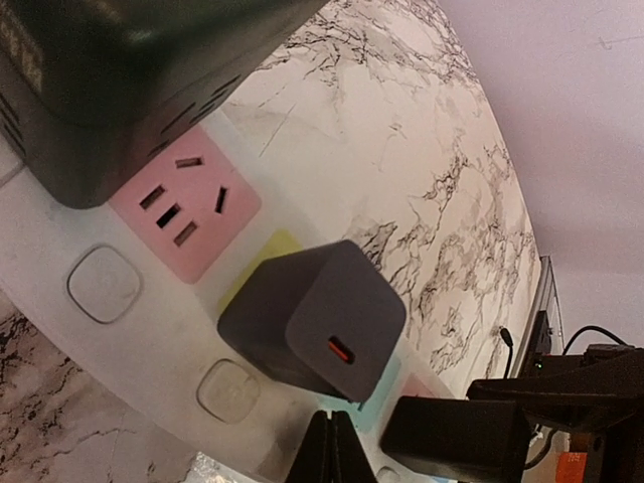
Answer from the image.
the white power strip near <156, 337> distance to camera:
0.072 meters
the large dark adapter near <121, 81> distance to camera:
0.026 meters
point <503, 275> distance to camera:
0.305 meters
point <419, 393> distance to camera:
0.136 meters
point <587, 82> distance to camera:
0.306 meters
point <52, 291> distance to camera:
0.057 meters
